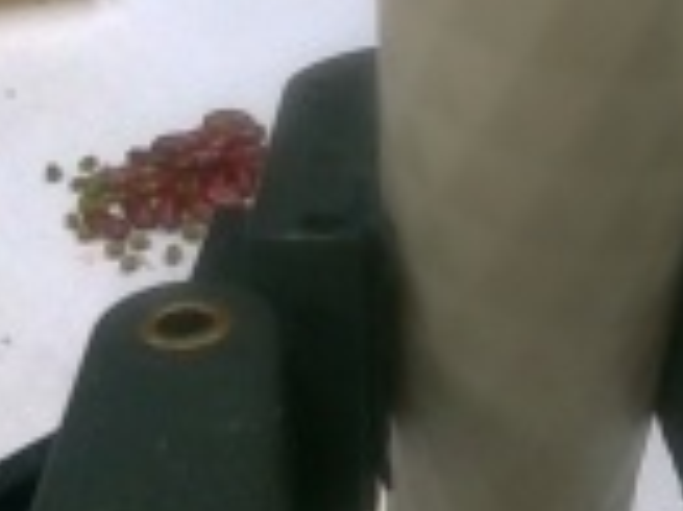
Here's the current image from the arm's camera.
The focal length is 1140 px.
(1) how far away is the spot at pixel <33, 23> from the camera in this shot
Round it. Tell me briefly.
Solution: The depth is 17 in.
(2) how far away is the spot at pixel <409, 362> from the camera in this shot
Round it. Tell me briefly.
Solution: The depth is 3 in.
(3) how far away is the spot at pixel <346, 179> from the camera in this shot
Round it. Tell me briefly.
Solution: The depth is 3 in.
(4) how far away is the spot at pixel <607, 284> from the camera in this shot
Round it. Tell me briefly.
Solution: The depth is 3 in.
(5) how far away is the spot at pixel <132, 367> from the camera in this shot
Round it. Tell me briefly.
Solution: The depth is 3 in.
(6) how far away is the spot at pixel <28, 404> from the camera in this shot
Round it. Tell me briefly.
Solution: The depth is 12 in.
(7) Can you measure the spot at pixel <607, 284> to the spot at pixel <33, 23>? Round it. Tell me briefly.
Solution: roughly 15 in
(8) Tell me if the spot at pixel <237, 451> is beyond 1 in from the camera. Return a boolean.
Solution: True
